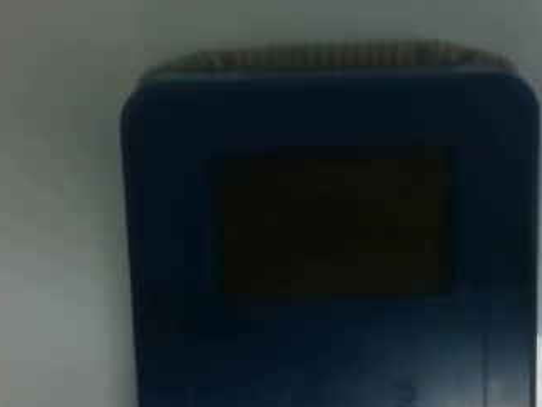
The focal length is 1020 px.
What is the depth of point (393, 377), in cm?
13.6
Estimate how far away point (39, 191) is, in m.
0.16
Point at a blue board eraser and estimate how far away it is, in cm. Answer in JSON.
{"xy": [332, 200], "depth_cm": 13.2}
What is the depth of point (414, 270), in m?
0.13
